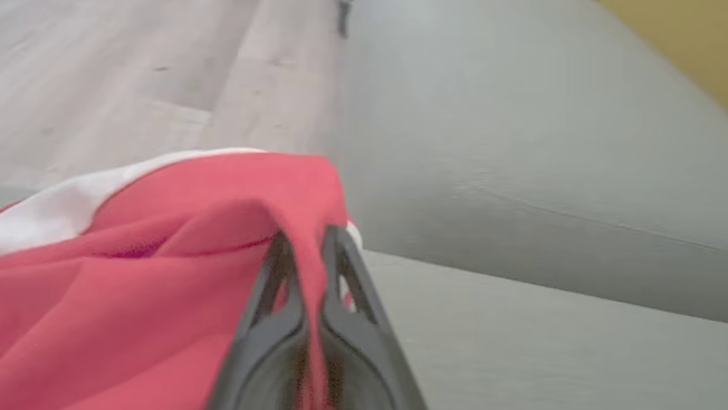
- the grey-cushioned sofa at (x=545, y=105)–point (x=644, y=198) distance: 15.3 centimetres
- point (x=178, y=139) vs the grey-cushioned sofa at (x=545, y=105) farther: point (x=178, y=139)
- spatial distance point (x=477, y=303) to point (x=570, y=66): 56.6 centimetres
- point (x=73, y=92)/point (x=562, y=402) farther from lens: point (x=73, y=92)
